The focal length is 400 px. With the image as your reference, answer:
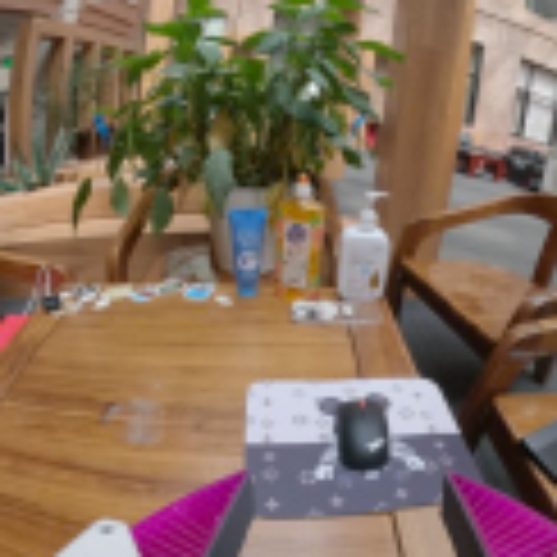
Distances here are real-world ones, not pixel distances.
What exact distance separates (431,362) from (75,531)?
4.817 ft

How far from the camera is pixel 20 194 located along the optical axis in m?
2.314

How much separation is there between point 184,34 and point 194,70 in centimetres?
13.9

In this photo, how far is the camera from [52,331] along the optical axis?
617 millimetres

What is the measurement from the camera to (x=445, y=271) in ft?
4.289

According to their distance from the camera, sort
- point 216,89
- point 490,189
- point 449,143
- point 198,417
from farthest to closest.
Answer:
1. point 490,189
2. point 449,143
3. point 216,89
4. point 198,417

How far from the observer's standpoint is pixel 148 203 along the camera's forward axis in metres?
1.251

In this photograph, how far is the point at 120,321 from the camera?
646 millimetres

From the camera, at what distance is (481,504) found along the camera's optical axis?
108 mm

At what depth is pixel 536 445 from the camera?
54.8 centimetres

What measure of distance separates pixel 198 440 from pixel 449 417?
30.4 centimetres

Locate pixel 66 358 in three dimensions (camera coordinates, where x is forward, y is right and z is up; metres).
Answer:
(0.546, -0.335, -0.109)

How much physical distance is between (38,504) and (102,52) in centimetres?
736.0

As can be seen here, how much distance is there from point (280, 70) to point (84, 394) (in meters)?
0.937

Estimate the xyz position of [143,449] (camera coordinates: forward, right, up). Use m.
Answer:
(0.400, -0.158, -0.183)

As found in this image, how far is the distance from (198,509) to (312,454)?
30.4cm

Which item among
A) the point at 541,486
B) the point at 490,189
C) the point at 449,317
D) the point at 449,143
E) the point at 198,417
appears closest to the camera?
the point at 198,417

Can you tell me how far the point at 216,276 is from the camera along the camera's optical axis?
131.0cm

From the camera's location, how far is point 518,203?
1.335 meters

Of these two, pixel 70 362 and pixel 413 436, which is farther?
pixel 70 362

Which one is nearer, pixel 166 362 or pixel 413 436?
pixel 413 436

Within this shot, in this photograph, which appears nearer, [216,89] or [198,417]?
[198,417]

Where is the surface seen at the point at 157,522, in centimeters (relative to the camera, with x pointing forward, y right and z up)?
(10.6, -4.2, -7.5)
